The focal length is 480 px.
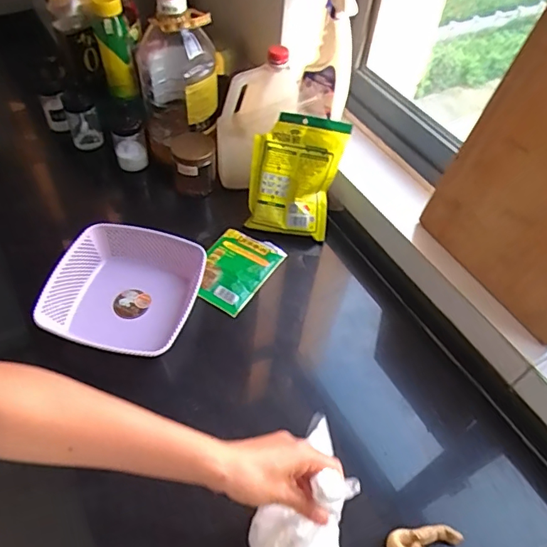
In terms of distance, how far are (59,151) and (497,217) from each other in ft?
3.191

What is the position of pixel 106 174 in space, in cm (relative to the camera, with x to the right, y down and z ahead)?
(-36.7, -21.7, 103.9)

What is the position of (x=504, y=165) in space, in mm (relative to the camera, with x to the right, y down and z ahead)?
(308, -145, 667)

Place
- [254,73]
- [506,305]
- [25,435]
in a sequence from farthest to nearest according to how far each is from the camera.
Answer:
[254,73] → [506,305] → [25,435]

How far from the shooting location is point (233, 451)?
0.426m

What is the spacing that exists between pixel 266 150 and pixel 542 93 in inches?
16.73

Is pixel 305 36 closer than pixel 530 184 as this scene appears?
No

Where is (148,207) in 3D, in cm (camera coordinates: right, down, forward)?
(-32.0, -17.0, 121.6)

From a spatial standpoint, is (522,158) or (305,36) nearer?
(522,158)

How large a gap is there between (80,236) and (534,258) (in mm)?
696

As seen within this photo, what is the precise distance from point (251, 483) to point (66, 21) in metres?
1.006

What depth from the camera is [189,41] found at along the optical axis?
81.5cm

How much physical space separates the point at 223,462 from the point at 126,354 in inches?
13.82

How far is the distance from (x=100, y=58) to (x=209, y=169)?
0.362 m

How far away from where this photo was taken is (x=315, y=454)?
452mm

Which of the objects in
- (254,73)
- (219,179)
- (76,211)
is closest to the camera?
(254,73)

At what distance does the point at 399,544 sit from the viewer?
22.91 inches

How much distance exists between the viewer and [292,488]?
439 millimetres

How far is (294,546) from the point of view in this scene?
472mm

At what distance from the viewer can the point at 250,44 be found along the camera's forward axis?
3.140ft

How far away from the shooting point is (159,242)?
0.827 metres

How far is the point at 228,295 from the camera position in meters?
0.814

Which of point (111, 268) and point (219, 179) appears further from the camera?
point (219, 179)
